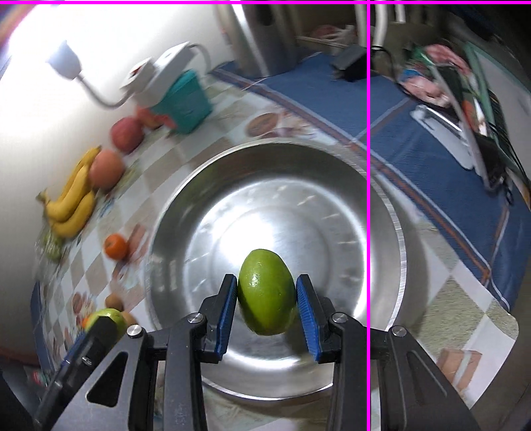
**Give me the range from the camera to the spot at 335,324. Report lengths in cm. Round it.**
7 centimeters

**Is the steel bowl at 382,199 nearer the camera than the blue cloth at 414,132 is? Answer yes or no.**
yes

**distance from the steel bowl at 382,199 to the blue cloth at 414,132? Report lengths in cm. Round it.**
15 centimeters

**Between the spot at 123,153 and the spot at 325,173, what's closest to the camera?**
the spot at 325,173

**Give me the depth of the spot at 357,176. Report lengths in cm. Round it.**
15 centimeters

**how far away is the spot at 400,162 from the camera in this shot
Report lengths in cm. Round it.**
18 centimeters

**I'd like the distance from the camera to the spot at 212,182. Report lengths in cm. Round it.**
20 centimeters

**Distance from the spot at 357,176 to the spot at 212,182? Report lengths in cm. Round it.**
14 centimeters

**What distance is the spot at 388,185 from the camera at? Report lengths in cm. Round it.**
17 centimeters

